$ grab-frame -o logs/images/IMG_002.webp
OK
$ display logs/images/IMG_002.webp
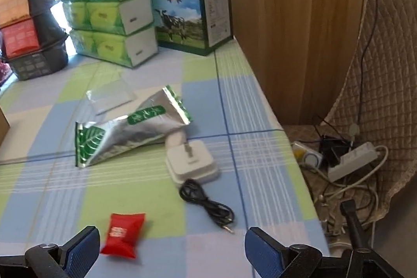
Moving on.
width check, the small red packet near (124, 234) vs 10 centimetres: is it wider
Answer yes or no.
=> No.
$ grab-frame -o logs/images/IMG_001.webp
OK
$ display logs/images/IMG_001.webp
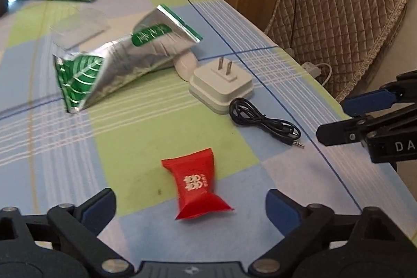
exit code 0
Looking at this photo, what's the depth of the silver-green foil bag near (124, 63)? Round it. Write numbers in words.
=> Twenty-nine centimetres.
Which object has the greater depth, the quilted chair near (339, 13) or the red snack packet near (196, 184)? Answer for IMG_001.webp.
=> The quilted chair.
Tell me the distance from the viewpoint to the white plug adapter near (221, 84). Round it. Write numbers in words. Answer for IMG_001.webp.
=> Twenty-nine centimetres.
